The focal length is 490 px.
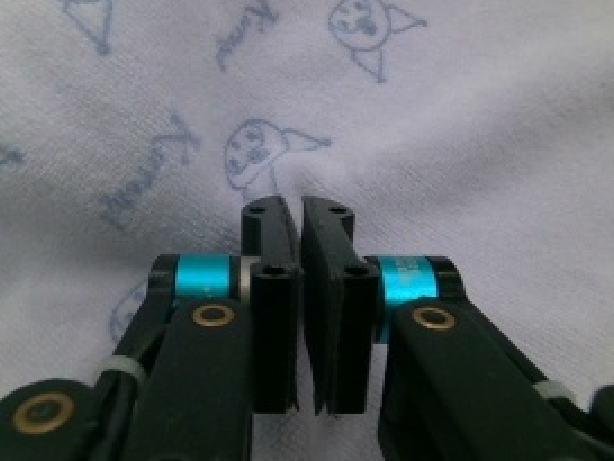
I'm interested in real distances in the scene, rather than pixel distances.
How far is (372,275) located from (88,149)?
57 millimetres

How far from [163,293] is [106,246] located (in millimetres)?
21

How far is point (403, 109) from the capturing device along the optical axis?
0.123 meters

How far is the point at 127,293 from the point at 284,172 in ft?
0.139

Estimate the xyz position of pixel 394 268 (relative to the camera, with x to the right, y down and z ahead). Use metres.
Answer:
(0.014, 0.006, 0.083)

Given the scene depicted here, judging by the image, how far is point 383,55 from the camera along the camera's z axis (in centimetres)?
12.9

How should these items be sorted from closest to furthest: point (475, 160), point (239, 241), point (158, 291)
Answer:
1. point (158, 291)
2. point (239, 241)
3. point (475, 160)

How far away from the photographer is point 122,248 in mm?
92

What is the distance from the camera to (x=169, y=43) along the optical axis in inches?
3.81

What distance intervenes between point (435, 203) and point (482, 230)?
0.012 meters

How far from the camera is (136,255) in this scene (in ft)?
0.304

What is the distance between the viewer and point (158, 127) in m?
0.094

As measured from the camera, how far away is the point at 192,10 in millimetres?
101

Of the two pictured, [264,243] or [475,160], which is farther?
[475,160]

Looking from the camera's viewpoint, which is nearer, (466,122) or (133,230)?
(133,230)

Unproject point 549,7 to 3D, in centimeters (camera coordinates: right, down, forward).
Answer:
(7.4, -6.8, 15.7)

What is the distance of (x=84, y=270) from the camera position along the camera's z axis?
0.294 feet

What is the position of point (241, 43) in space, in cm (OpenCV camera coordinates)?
(-1.5, -4.4, 11.3)

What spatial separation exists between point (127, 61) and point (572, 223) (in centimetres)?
10.4

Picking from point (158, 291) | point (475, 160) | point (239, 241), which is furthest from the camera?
point (475, 160)

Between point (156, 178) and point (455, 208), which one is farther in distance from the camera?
point (455, 208)

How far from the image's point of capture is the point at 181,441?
0.164ft

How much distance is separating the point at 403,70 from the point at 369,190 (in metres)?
0.040
